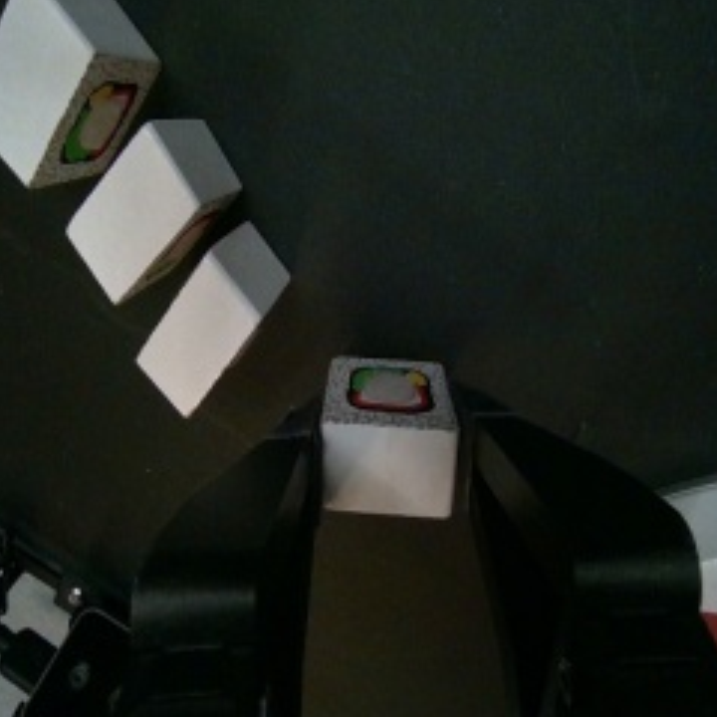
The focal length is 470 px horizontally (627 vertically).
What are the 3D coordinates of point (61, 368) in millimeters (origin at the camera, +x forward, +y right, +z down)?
(187, -118, 3)

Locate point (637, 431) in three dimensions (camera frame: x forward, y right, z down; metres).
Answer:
(0.162, 0.098, 0.019)

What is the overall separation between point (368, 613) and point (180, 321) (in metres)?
0.123

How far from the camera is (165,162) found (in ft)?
0.401

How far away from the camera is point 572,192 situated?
146mm

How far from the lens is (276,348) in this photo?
172 mm

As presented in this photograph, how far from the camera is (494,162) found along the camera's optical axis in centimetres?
14.7

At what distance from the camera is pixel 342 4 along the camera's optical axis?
141 mm

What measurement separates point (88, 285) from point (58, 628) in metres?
0.138

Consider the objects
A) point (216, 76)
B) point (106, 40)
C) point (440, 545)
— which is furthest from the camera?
point (440, 545)

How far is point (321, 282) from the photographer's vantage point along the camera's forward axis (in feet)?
0.537

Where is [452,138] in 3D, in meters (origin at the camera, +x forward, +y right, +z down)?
(0.147, 0.030, -0.052)

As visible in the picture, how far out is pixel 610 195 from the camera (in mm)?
144

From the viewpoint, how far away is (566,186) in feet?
0.477

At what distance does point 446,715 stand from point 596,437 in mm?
116

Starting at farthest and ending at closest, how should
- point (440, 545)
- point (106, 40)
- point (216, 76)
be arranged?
1. point (440, 545)
2. point (216, 76)
3. point (106, 40)

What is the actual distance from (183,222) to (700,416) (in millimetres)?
172

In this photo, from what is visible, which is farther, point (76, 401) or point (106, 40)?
point (76, 401)

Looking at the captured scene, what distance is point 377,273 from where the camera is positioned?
0.526 ft

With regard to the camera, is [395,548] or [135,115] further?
[395,548]

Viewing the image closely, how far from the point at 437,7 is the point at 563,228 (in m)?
0.064

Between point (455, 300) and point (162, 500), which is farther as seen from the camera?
point (162, 500)

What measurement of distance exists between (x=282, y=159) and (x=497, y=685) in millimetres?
180
